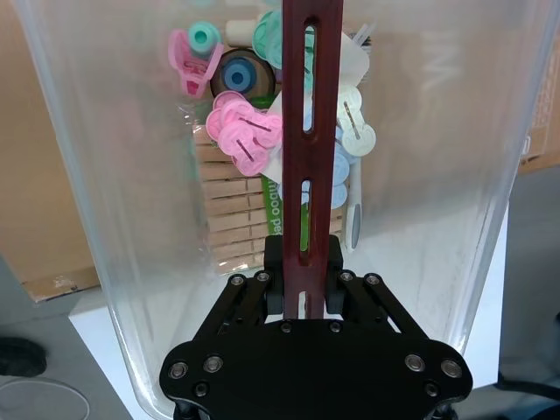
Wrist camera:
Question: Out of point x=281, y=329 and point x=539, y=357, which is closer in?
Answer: point x=281, y=329

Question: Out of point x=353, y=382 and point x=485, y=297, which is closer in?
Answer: point x=353, y=382

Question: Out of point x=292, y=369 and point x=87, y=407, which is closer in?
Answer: point x=292, y=369

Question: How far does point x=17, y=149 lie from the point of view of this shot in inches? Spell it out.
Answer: thirteen inches

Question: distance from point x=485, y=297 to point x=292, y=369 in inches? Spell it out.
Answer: sixteen inches

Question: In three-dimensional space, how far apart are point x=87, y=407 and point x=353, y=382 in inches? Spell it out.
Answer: fifty-three inches

